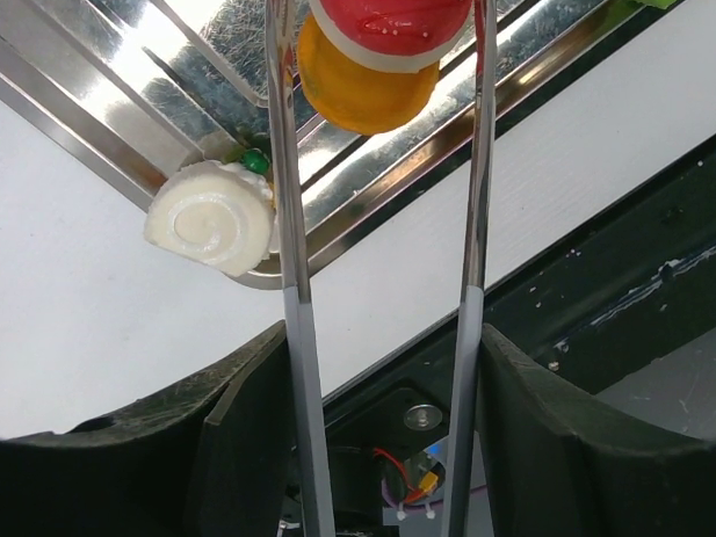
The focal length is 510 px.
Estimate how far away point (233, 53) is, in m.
0.240
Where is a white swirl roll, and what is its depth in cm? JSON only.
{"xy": [211, 216], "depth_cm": 24.6}
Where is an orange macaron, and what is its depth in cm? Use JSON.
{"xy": [359, 89], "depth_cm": 21.5}
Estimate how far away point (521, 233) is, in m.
0.310
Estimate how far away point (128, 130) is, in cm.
25.6
